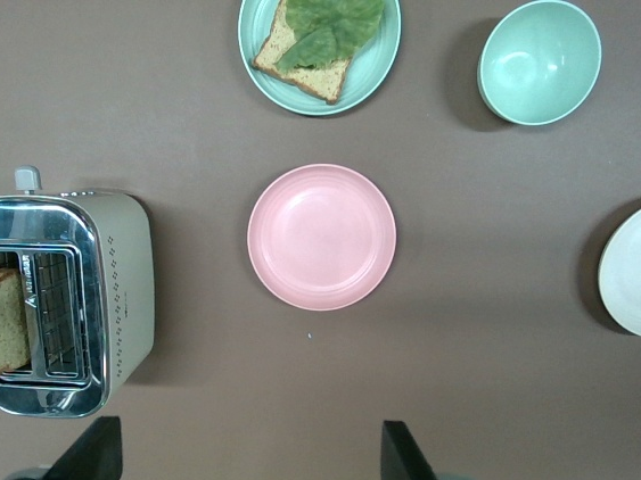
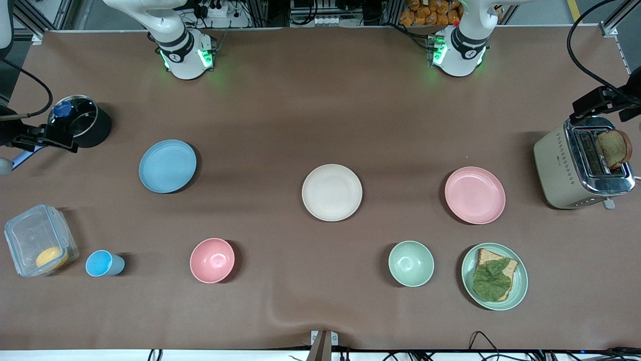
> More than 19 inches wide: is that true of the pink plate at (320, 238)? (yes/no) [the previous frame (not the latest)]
No.
